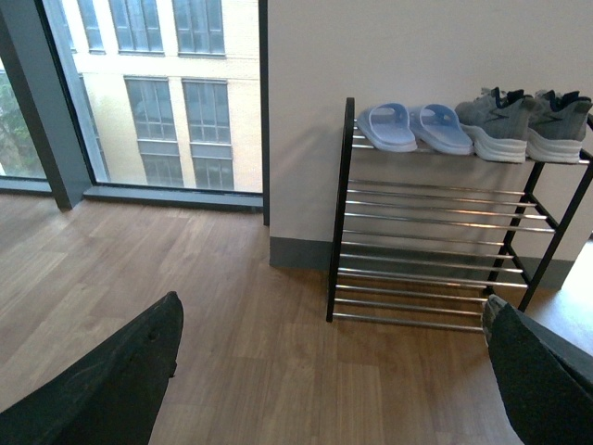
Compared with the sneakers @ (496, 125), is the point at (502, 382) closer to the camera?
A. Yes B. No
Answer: A. Yes
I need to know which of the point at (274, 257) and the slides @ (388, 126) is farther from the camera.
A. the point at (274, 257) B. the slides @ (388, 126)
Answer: A. the point at (274, 257)
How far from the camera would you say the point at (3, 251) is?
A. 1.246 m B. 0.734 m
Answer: A. 1.246 m
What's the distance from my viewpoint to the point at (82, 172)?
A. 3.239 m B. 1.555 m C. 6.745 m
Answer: B. 1.555 m
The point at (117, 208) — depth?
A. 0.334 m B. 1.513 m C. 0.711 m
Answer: B. 1.513 m
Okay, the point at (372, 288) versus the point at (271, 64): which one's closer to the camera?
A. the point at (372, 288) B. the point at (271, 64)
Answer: B. the point at (271, 64)
